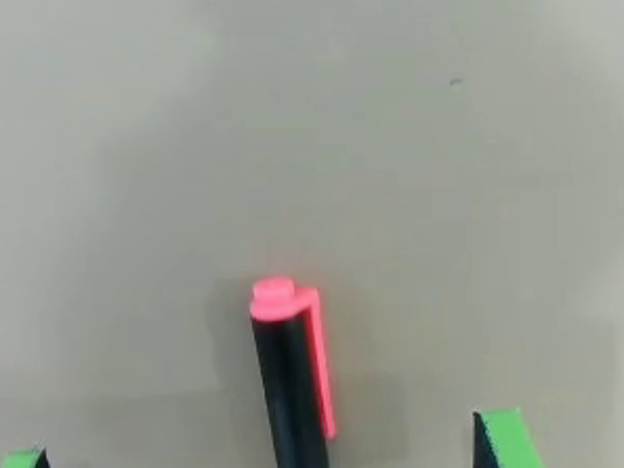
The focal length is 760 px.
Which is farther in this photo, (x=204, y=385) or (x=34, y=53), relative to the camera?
(x=204, y=385)

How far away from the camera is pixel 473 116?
14.7 cm

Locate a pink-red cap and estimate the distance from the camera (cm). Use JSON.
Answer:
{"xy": [282, 301], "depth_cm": 14.8}

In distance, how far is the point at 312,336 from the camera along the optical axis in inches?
5.94

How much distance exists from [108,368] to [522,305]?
0.298ft

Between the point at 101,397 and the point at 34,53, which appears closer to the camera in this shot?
the point at 34,53

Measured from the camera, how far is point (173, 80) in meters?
0.144

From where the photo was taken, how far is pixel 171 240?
0.504 feet

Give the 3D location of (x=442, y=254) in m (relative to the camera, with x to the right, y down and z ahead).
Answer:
(0.027, 0.004, 0.155)

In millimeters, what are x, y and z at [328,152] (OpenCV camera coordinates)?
(3, -16, 149)

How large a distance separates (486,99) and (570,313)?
5.0 centimetres

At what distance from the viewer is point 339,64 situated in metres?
0.144

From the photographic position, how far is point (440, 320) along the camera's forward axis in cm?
15.9

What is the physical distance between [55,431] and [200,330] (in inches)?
1.76

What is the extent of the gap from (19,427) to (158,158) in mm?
74

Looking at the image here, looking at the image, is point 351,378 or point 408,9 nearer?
point 408,9

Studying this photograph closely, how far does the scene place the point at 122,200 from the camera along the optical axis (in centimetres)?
15.1

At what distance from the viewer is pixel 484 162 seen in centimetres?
15.0
